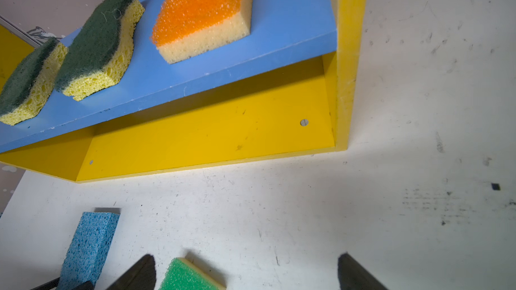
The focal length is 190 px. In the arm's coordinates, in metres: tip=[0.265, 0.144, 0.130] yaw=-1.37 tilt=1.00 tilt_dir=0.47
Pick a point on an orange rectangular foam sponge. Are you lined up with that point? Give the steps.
Orange rectangular foam sponge: pixel (205, 17)
Where the gripper would land, going straight down: (291, 259)
Offset right in the image ≈ -0.007 m
Offset up in the image ≈ 0.125 m
Image right, in the arm's axes = (cos(yaw), sin(yaw)) = (cos(-1.37), sin(-1.37)) = (0.199, -0.980)
Image up, in the arm's axes = (-sin(yaw), cos(yaw)) = (0.980, 0.199)
Move = offset right * image right + offset up * image up = -0.007 * (0.199, -0.980) + 0.125 * (0.980, 0.199) = (0.121, 0.032) m
New position = tip + move = (0.265, 0.144) + (0.121, 0.032) = (0.386, 0.176) m
Distance to move = sqrt(0.121^2 + 0.032^2) = 0.125 m
Lined up (within 0.02 m)? 0.125 >= 0.02, so no
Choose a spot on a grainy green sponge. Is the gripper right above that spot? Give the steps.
Grainy green sponge: pixel (98, 59)
Where the gripper would land, going straight down: (291, 259)
Offset right in the image ≈ -0.116 m
Offset up in the image ≈ 0.143 m
Image right, in the arm's axes = (cos(yaw), sin(yaw)) = (cos(-1.37), sin(-1.37)) = (0.199, -0.980)
Image up, in the arm's axes = (-sin(yaw), cos(yaw)) = (0.980, 0.199)
Move = offset right * image right + offset up * image up = -0.116 * (0.199, -0.980) + 0.143 * (0.980, 0.199) = (0.117, 0.142) m
New position = tip + move = (0.265, 0.144) + (0.117, 0.142) = (0.382, 0.286) m
Distance to move = sqrt(0.117^2 + 0.142^2) = 0.184 m
Lined up (within 0.02 m)? 0.184 >= 0.02, so no
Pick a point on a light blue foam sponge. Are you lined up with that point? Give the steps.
Light blue foam sponge: pixel (92, 239)
Where the gripper would land, going straight down: (291, 259)
Offset right in the image ≈ -0.305 m
Offset up in the image ≈ 0.029 m
Image right, in the arm's axes = (cos(yaw), sin(yaw)) = (cos(-1.37), sin(-1.37)) = (0.199, -0.980)
Image up, in the arm's axes = (-sin(yaw), cos(yaw)) = (0.980, 0.199)
Move = offset right * image right + offset up * image up = -0.305 * (0.199, -0.980) + 0.029 * (0.980, 0.199) = (-0.032, 0.305) m
New position = tip + move = (0.265, 0.144) + (-0.032, 0.305) = (0.233, 0.449) m
Distance to move = sqrt((-0.032)^2 + 0.305^2) = 0.307 m
Lined up (within 0.02 m)? 0.307 >= 0.02, so no
